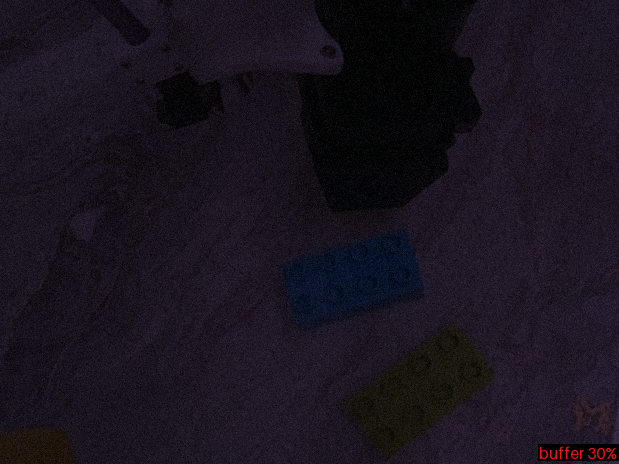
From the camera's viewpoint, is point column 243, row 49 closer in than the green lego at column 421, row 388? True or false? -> true
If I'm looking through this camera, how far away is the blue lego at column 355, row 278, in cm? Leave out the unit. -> 27.2
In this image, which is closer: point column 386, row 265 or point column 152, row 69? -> point column 152, row 69
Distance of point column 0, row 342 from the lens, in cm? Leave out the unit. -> 31.9
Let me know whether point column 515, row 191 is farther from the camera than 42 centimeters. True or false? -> false
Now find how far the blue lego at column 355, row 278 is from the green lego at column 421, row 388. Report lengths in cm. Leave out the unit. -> 5.9
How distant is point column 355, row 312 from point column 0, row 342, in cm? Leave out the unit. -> 19.4
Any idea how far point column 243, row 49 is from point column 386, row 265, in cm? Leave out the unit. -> 12.1
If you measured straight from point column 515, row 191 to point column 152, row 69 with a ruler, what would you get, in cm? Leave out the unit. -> 18.7
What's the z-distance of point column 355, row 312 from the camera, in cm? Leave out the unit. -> 27.9
